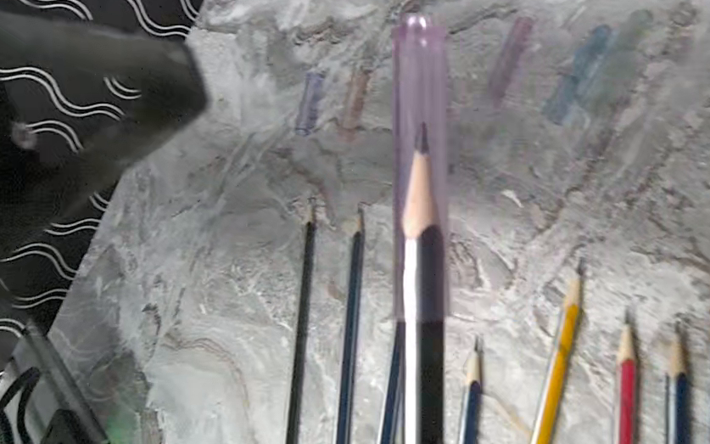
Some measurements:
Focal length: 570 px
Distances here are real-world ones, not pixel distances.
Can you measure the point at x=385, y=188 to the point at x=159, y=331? 25 centimeters.
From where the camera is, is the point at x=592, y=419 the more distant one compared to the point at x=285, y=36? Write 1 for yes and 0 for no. 0
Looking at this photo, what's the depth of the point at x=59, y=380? 60 centimeters.
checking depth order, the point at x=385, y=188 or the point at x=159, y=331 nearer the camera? The point at x=385, y=188.
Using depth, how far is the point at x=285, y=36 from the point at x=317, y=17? 4 centimeters.
